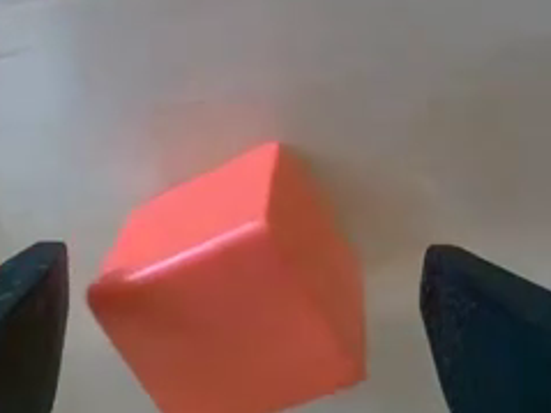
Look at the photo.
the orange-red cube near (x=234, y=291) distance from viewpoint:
10.2 cm
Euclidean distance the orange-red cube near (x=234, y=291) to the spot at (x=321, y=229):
2.3 cm
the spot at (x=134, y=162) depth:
12.7 cm
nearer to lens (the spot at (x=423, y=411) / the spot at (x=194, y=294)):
the spot at (x=194, y=294)
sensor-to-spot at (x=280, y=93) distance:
11.9 cm
